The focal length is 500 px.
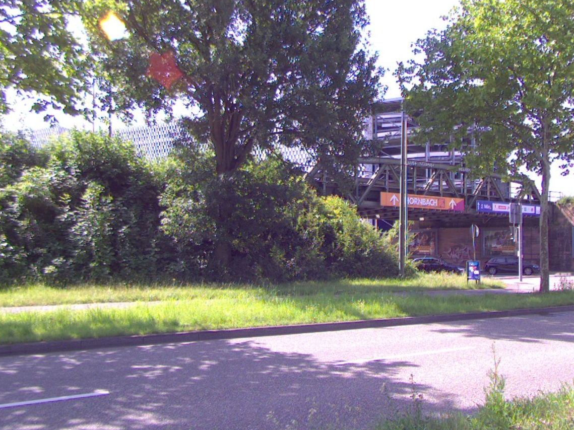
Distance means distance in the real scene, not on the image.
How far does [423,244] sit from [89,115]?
46490 mm

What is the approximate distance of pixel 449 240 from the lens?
51.7 meters

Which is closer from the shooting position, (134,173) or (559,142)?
(559,142)

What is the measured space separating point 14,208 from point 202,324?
15248 mm

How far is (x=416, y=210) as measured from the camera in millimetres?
48115

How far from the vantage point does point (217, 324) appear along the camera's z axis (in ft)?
31.5

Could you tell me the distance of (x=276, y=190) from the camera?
22.8m

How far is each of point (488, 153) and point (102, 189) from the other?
57.3ft

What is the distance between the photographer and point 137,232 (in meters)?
22.0

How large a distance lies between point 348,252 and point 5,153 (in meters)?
17.7

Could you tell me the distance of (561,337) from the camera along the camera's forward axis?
8.85 m

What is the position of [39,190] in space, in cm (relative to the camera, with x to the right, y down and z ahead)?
(-1033, -98, 2127)

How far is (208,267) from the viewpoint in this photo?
22.0m

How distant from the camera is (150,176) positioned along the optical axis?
86.2ft

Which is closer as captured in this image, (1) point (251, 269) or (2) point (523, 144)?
(2) point (523, 144)

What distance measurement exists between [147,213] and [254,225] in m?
5.62

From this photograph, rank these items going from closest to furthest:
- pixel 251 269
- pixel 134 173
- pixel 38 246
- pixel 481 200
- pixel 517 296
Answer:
pixel 517 296 < pixel 38 246 < pixel 251 269 < pixel 134 173 < pixel 481 200

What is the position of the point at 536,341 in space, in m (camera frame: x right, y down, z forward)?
(4.32, 2.10, 8.32)

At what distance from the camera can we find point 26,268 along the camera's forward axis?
1902 centimetres

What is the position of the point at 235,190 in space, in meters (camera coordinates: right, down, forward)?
(-2.38, -1.07, 23.24)

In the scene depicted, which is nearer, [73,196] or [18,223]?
[18,223]

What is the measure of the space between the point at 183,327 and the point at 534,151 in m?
14.8

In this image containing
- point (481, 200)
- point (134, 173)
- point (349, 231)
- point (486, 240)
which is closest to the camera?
point (134, 173)
